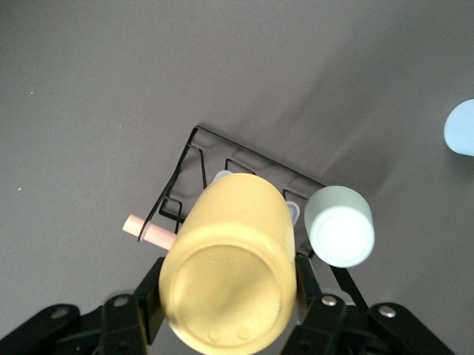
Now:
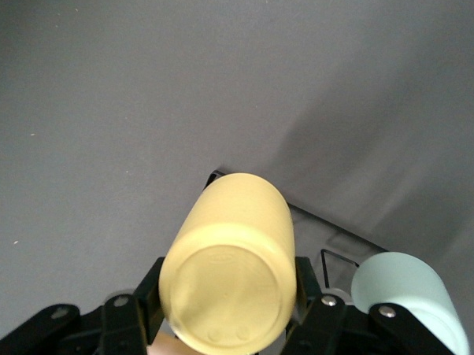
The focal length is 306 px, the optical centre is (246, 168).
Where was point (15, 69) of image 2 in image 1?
[12, 32]
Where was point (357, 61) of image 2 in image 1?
[313, 36]
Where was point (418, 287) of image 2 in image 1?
[346, 201]
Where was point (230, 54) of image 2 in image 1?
[209, 26]
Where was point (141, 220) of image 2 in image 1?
[133, 168]
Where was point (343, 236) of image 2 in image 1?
[300, 179]
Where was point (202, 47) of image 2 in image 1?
[185, 19]
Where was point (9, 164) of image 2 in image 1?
[11, 119]
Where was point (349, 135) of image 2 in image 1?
[306, 97]
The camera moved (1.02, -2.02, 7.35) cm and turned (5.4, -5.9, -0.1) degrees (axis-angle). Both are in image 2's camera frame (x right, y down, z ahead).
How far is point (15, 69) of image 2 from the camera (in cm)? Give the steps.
Match in image 1: (12, 32)
Lens distortion: small
Corrected for the turn = (12, 32) rotated by (-5.4, 5.9, 0.1) degrees = (65, 73)
Shift in x = 65 − 15 = 50 px
Pixels from centre = 65 − 246 = -181 px
Depth = (focal length × move right − pixels from centre × move ahead) / shift = (306 × 1.02 − (-181) × 7.35) / 50 = (312.12 − (-1330.35)) / 50 = 1642.47 / 50 = 32.8 cm
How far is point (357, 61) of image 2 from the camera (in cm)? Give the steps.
Match in image 1: (313, 36)
Lens distortion: small
Corrected for the turn = (313, 36) rotated by (-5.4, 5.9, 0.1) degrees = (344, 66)
Shift in x = 344 − 357 = -13 px
Pixels from centre = 344 − 246 = 98 px
Depth = (focal length × move right − pixels from centre × move ahead) / shift = (306 × 1.02 − 98 × 7.35) / (-13) = (312.12 − 720.3) / (-13) = -408.18 / (-13) = 31.4 cm
